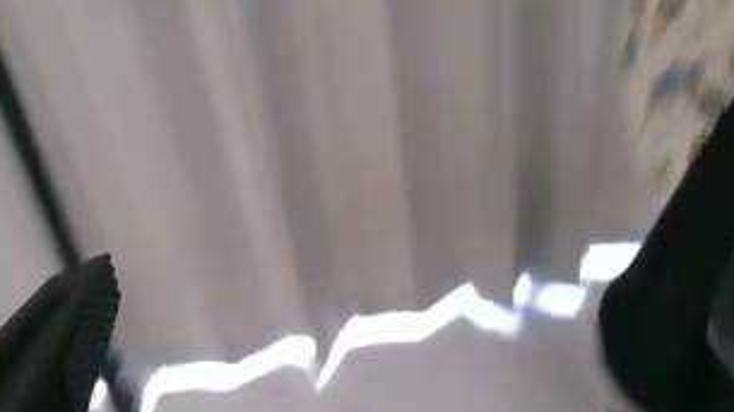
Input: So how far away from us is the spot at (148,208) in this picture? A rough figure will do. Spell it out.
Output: One hundred thirty-six centimetres
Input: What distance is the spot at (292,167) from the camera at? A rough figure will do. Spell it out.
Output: One hundred forty-one centimetres
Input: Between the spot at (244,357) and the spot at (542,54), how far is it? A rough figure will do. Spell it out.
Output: Eighty-three centimetres
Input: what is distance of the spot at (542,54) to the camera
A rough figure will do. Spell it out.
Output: One hundred forty-four centimetres
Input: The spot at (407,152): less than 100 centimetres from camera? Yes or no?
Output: No
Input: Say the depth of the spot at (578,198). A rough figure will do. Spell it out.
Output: One hundred sixty-five centimetres
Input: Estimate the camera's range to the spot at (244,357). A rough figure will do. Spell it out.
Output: One hundred sixty centimetres
